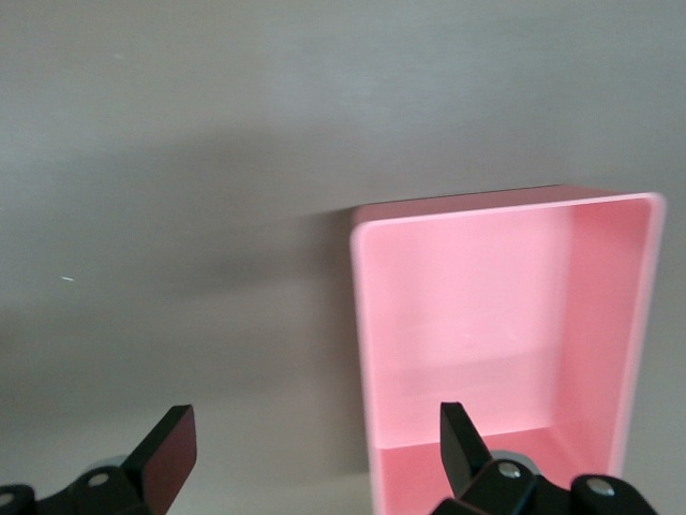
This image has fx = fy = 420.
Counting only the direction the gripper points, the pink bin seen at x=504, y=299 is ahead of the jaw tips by 280 mm.
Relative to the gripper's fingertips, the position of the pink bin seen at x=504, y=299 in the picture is higher.
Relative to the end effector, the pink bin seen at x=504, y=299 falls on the right.
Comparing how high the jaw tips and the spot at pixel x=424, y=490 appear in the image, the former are higher.
